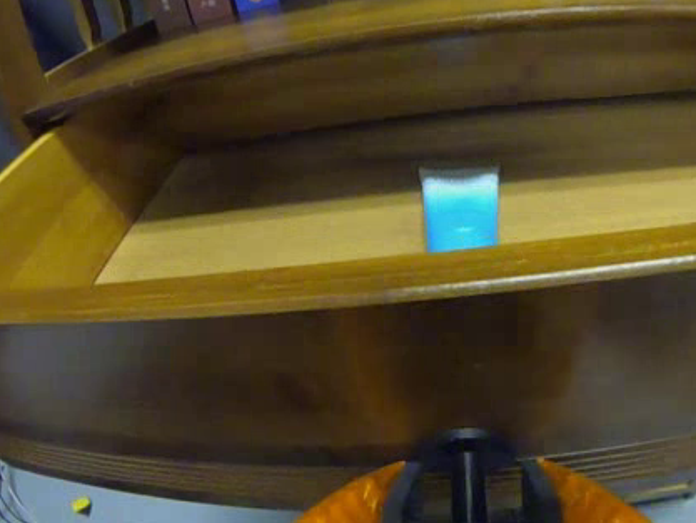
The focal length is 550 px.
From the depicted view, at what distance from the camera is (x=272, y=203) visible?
36.1 cm

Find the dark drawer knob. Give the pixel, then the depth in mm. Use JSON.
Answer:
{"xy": [466, 468], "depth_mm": 126}

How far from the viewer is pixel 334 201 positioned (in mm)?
344

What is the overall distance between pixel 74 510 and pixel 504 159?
1.061m

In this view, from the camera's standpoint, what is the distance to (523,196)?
0.986 feet

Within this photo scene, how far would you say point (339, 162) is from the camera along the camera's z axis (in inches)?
15.01

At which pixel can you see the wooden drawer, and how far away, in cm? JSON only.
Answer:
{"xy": [566, 360], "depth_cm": 11.5}

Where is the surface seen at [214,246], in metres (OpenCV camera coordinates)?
(-0.085, -0.010, 0.339)

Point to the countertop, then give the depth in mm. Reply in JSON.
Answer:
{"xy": [466, 12], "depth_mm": 236}

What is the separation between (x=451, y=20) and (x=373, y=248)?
0.143 metres

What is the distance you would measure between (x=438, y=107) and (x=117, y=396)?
1.110 feet

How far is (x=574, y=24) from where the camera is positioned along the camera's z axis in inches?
8.72

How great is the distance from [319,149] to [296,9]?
12.1 centimetres

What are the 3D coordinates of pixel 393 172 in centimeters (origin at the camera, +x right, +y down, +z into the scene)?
(2.8, -6.6, 35.4)

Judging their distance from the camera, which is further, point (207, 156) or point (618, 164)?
point (207, 156)

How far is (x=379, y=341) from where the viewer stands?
119mm

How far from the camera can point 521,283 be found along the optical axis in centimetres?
10.4

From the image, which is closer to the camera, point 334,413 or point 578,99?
point 334,413

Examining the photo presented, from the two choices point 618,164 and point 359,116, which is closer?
point 618,164

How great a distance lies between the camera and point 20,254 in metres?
0.268

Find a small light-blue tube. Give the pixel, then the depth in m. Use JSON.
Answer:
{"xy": [461, 208], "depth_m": 0.264}
